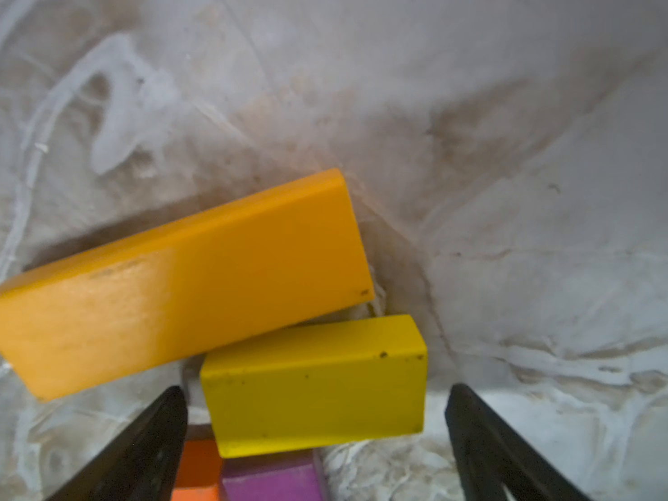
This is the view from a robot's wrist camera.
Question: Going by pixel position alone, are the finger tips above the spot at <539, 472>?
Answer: Yes.

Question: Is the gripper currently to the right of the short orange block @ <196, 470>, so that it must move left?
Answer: Yes.

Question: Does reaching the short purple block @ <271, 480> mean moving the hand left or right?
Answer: Left.

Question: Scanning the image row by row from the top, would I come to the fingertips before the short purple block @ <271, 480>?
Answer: Yes.

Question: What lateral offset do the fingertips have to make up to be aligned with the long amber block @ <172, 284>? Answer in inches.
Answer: 1.3 in to the left.

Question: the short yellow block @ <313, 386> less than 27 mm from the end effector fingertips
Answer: Yes.

